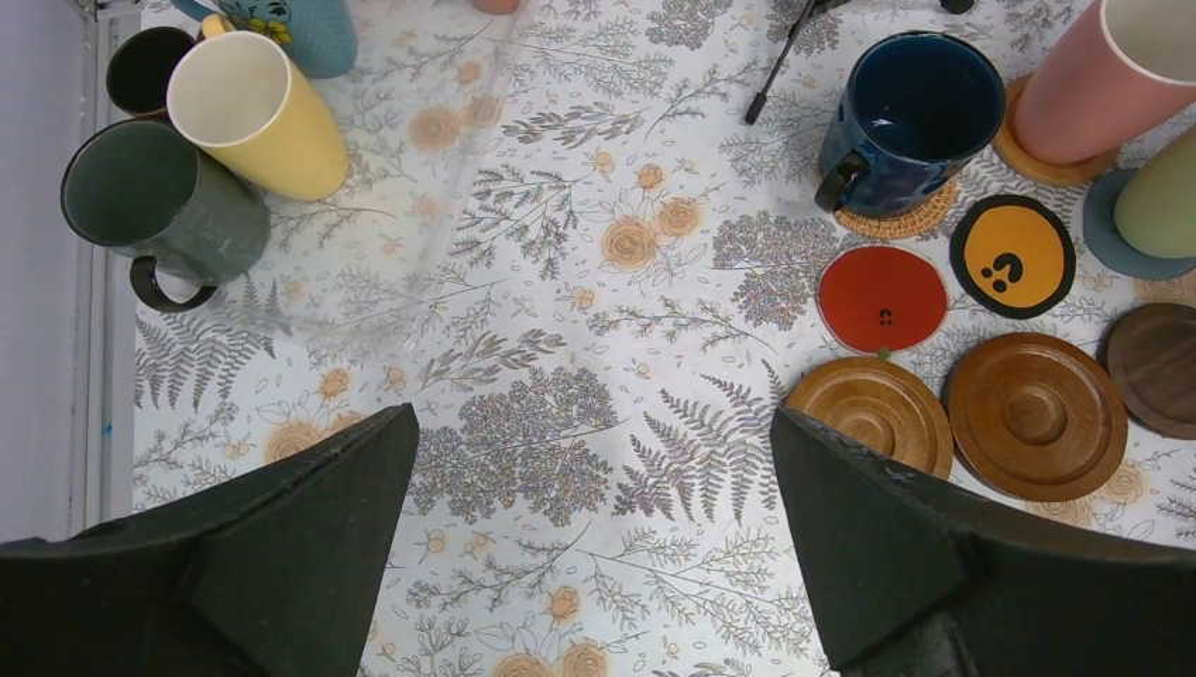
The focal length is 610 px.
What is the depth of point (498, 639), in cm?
38.6
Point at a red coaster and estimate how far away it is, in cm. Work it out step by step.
Position in the image: (882, 295)
Endpoints: (818, 300), (947, 300)
Span in pixels = 947 − 818 = 129 px
True span ≈ 8.7 cm
Distance = focal length × true span ÷ span in pixels = 610 × 8.7 ÷ 129 = 41.1 cm
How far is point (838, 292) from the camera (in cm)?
42.1
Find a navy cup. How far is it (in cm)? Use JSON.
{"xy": [920, 113], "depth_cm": 41.2}
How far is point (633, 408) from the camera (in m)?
0.414
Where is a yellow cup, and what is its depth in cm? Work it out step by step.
Position in the image: (217, 106)
Endpoints: (229, 167), (295, 68)
Span in pixels = √((295 − 229)² + (167 − 68)²) = 119 px
True span ≈ 7.6 cm
Distance = focal length × true span ÷ span in pixels = 610 × 7.6 ÷ 119 = 39.0 cm
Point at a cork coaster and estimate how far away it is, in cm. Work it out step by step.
Position in the image: (911, 224)
Endpoints: (851, 230), (953, 202)
Span in pixels = √((953 − 851)² + (230 − 202)²) = 106 px
True span ≈ 7.7 cm
Distance = focal length × true span ÷ span in pixels = 610 × 7.7 ÷ 106 = 44.3 cm
